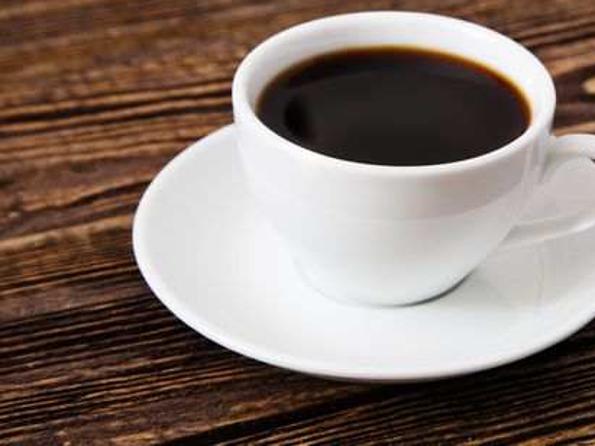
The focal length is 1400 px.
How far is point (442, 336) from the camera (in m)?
0.41
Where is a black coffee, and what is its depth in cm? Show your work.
Location: (395, 106)
Endpoints: (259, 103), (529, 112)
Span in pixels = sqrt((529 - 259)^2 + (112 - 103)^2) = 270 px
True span: about 8.2 cm
Distance from the camera = focal length * true span / span in pixels = 1400 * 8.2 / 270 = 42.5 cm
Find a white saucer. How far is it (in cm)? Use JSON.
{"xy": [364, 339], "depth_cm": 40.6}
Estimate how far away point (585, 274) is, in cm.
41.8
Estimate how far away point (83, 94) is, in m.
0.55
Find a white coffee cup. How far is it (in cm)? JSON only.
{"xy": [407, 203], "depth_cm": 38.4}
